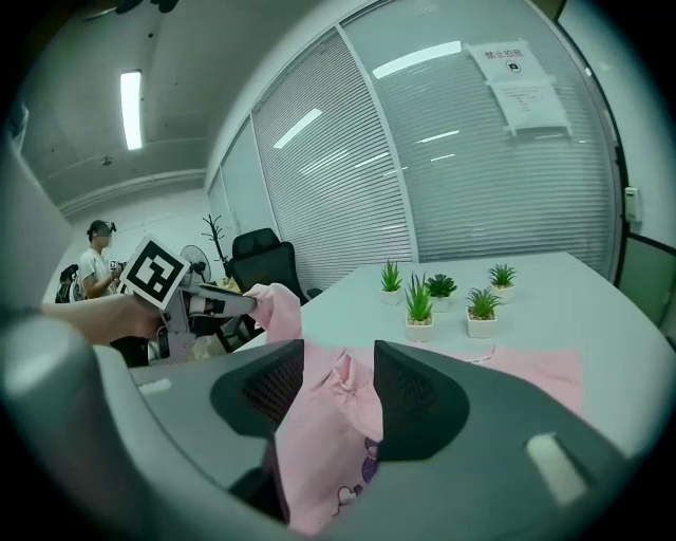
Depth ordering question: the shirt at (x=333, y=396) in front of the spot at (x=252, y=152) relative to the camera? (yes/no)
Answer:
yes
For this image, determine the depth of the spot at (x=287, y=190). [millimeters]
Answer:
approx. 1149 millimeters
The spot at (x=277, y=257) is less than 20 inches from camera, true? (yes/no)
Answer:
no
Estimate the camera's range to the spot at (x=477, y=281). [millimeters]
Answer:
approx. 396 millimeters
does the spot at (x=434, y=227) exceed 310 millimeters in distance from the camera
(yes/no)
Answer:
yes
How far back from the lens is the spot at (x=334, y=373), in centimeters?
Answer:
approx. 25 centimeters
